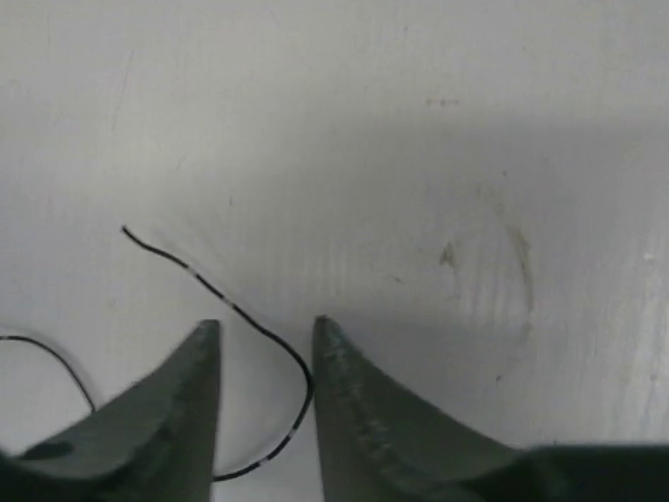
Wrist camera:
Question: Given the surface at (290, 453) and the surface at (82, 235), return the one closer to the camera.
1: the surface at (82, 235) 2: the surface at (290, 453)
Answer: 2

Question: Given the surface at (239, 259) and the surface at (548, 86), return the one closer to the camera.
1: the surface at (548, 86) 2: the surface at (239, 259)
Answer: 1

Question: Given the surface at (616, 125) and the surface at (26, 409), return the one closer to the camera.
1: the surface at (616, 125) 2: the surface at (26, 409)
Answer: 1

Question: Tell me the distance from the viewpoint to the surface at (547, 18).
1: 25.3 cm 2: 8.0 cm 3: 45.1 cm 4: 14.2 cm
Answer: 4

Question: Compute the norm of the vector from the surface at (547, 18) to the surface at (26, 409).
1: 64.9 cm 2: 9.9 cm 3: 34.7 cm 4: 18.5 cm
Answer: 4

